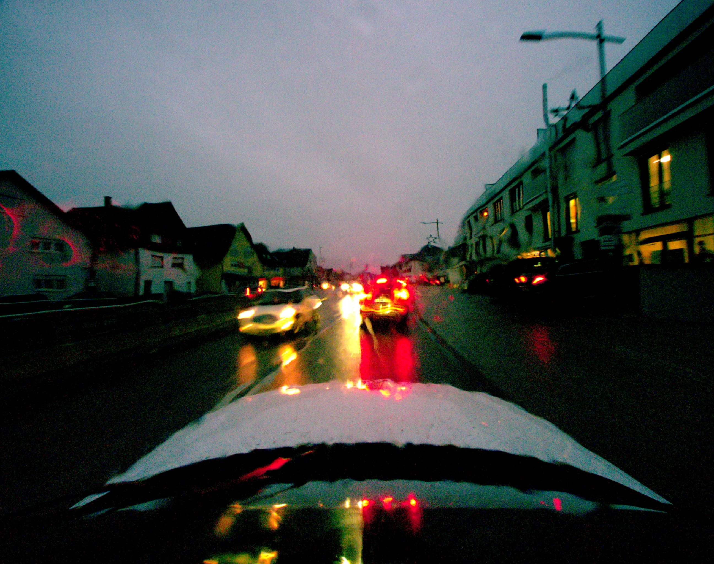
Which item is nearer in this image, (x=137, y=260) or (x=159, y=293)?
(x=137, y=260)

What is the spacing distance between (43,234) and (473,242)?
41.6m

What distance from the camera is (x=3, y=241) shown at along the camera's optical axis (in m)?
18.2

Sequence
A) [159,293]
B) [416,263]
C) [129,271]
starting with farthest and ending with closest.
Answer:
[416,263] → [159,293] → [129,271]

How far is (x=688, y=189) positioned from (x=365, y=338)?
13.1 m

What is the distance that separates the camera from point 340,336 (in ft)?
24.9

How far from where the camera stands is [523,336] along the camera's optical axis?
6484 millimetres

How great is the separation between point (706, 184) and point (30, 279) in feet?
124

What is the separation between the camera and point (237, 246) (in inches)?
1819

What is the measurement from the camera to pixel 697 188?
9576mm

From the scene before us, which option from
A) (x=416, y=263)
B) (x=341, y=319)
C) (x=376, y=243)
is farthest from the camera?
(x=416, y=263)

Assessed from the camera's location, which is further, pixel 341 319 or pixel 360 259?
pixel 341 319

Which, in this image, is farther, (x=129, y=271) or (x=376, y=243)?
(x=129, y=271)

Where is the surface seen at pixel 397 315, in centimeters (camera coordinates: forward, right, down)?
(896, 120, 116)

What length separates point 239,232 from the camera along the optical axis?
47.7m

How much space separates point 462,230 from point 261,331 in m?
40.0

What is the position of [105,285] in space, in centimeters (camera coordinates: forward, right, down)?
(2974, -2860, 52)

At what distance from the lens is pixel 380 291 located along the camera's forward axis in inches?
361

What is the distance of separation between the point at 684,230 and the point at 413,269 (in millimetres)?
68624

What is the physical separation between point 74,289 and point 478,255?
40.9 meters

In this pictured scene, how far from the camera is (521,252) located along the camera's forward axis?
22302mm

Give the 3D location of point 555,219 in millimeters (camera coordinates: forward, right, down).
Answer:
(17715, 12803, -4004)

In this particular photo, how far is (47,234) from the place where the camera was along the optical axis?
20.7 m
